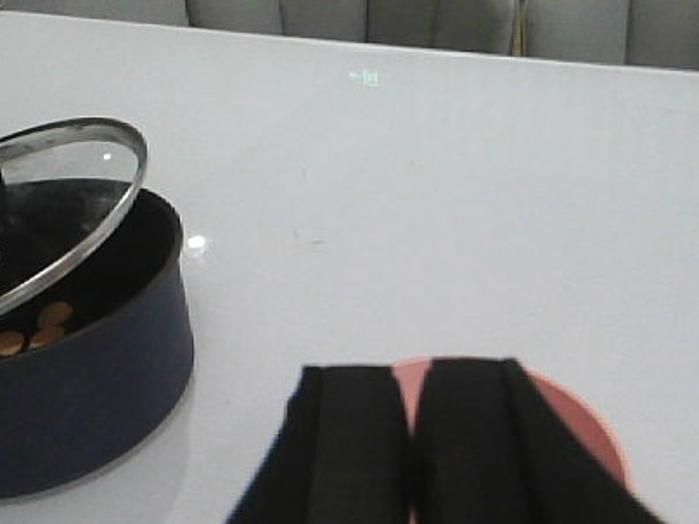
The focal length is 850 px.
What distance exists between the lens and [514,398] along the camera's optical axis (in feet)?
0.338

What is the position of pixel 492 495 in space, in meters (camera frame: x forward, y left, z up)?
(0.088, -0.015, -0.024)

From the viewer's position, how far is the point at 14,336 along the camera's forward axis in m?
0.516

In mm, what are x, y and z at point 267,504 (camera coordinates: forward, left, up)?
(85, 8, -23)

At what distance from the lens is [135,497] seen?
0.418 m

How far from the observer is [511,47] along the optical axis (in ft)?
3.506

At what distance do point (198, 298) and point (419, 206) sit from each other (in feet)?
0.592

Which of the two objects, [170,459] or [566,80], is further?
[566,80]

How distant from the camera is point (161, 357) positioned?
1.441ft

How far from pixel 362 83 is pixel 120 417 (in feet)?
1.684

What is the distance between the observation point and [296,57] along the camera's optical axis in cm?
92.7

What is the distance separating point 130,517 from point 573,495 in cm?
36.0

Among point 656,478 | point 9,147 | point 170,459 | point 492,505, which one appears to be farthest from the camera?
point 9,147

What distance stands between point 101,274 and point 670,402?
340mm

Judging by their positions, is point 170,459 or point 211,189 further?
point 211,189

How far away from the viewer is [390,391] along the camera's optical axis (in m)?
0.106

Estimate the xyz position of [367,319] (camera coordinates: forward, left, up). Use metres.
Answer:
(0.522, -0.011, -0.035)

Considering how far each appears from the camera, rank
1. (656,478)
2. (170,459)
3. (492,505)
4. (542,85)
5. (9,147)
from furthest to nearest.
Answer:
(542,85)
(9,147)
(170,459)
(656,478)
(492,505)

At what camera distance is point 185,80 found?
0.887 m

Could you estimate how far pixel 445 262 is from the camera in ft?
1.865

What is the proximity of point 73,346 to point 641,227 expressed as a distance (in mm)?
388

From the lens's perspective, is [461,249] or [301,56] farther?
[301,56]

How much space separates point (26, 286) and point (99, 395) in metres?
0.060
